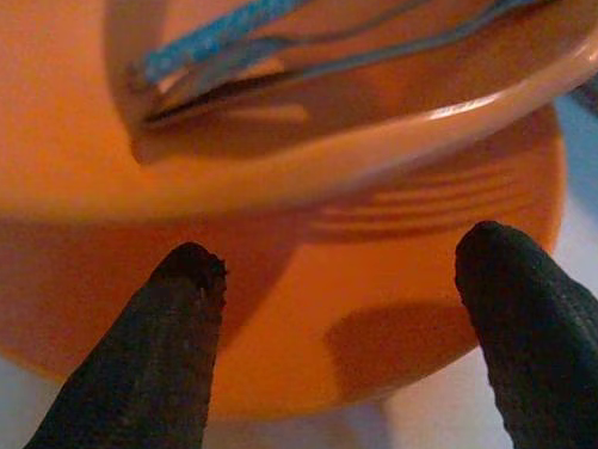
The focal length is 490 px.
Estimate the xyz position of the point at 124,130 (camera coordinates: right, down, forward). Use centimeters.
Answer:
(-6.3, -3.4, 17.4)

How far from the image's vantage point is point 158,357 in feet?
0.219

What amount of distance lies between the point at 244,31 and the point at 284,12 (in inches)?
0.65

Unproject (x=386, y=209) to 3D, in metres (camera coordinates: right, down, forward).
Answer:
(0.028, -0.004, 0.152)

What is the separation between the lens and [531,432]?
2.81 inches

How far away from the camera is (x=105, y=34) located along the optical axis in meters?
0.182

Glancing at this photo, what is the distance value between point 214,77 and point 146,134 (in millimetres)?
33

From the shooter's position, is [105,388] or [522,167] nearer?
[105,388]

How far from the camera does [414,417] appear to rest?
11.3 centimetres

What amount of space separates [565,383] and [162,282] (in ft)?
0.211

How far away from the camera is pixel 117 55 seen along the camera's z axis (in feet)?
0.598

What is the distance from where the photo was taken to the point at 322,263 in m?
0.146

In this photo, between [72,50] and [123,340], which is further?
[72,50]

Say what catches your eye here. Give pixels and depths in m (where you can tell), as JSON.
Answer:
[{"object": "fork", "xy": [399, 34]}, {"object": "blue-handled utensil", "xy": [245, 20], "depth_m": 0.165}]

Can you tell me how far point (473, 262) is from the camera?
0.307 ft

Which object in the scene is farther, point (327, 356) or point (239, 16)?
point (239, 16)

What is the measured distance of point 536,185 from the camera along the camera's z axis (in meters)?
0.133
